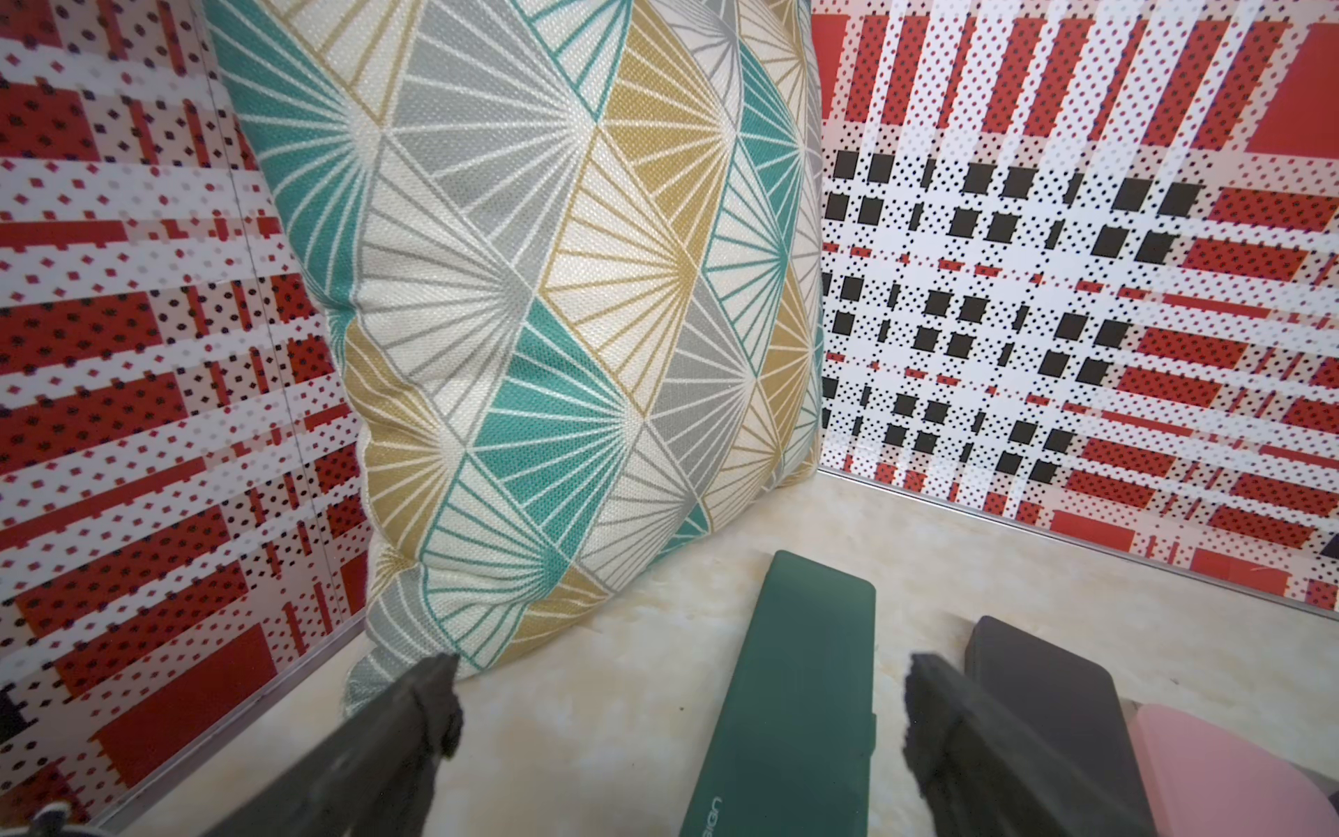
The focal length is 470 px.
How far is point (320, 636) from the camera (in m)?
0.31
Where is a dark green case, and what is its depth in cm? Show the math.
Position in the image: (783, 780)
Edges: (727, 692), (873, 741)
Apparent size = √((873 − 727)² + (741 − 692)²) = 154 px
Physical size ≈ 7.1 cm
Distance from the camera = focal length × physical size ÷ apparent size = 470 × 7.1 ÷ 154 = 21.7 cm
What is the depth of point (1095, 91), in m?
0.35
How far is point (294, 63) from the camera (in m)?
0.16
